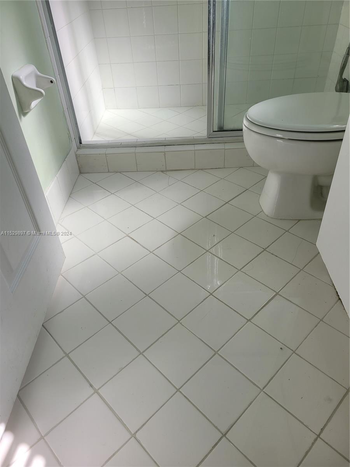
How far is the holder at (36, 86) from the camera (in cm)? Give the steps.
Edges: (53, 78), (22, 113)
True span ≈ 17.0 cm
Apparent span = √((53 - 22)² + (113 - 78)²) = 47 px
Focal length ≈ 350 px
Distance from the camera = focal length · true span / apparent span = 350 · 17.0 / 47 = 126.6 cm
